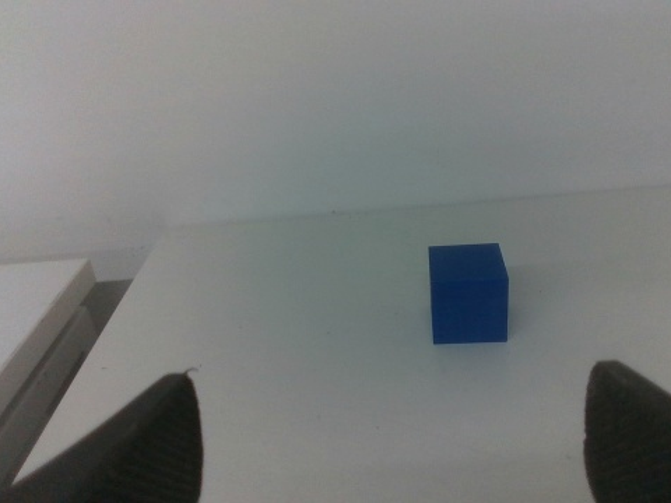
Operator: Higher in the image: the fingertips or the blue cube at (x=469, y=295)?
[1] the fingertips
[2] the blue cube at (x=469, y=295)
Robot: [2] the blue cube at (x=469, y=295)
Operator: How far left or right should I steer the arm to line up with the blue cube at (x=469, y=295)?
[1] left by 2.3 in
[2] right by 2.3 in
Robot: [2] right by 2.3 in
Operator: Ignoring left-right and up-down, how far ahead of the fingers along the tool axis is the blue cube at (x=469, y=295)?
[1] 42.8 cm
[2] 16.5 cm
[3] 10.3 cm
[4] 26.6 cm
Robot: [4] 26.6 cm
